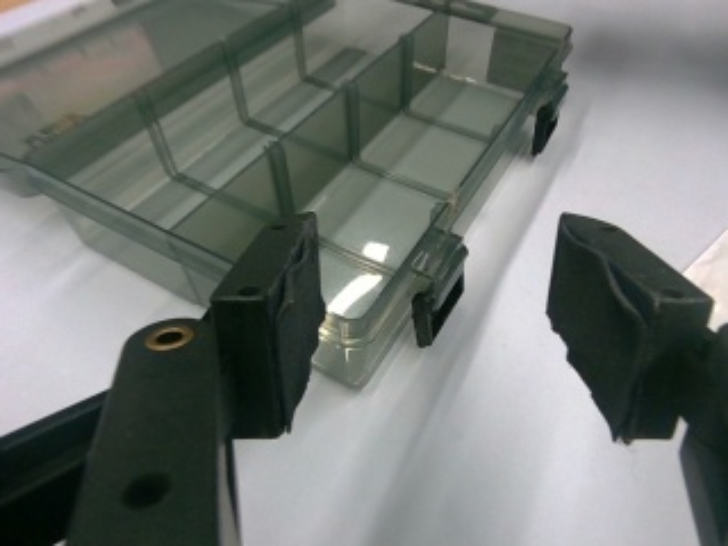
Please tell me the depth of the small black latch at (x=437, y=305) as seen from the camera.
148 mm.
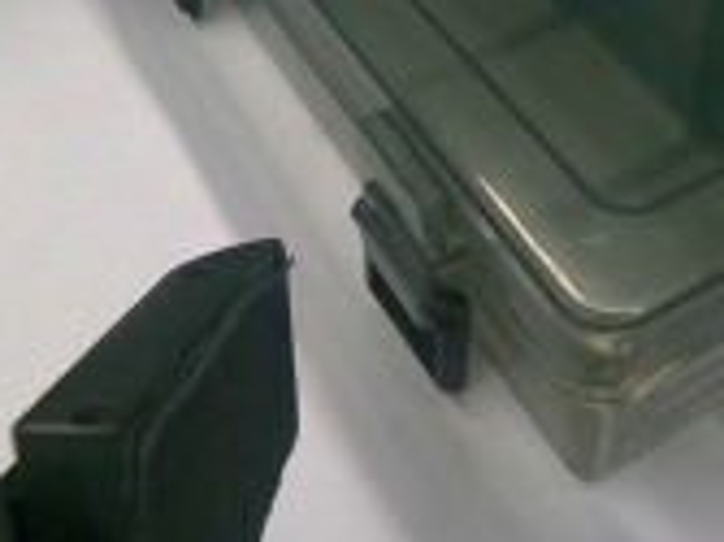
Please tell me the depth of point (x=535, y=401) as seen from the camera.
147 mm.
